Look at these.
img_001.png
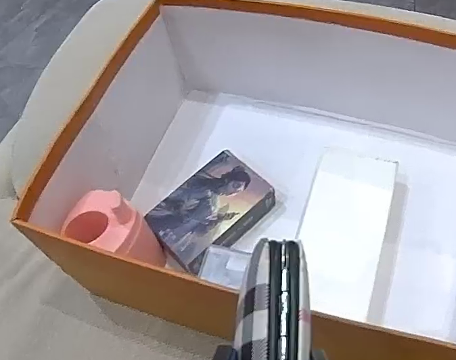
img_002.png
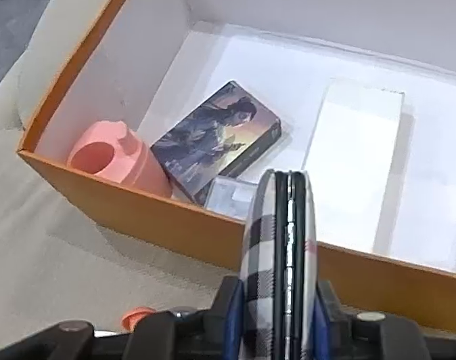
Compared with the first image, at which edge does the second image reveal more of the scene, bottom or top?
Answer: bottom
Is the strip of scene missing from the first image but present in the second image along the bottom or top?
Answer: bottom
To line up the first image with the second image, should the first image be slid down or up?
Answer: up
